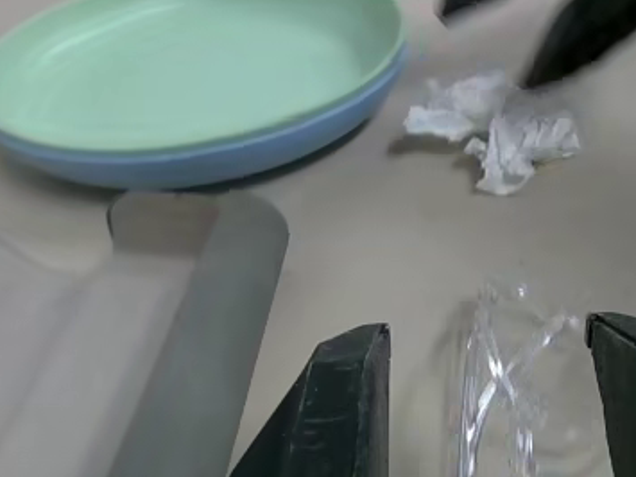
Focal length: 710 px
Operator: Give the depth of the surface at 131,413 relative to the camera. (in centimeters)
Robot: ~18.6 centimeters
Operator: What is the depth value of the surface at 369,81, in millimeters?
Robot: ~278 millimeters
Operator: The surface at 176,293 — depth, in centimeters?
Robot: ~21.8 centimeters
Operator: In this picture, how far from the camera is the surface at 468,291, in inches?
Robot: ~8.2 inches
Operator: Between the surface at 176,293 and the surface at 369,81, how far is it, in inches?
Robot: ~4.6 inches
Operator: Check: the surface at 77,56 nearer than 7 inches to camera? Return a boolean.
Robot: false
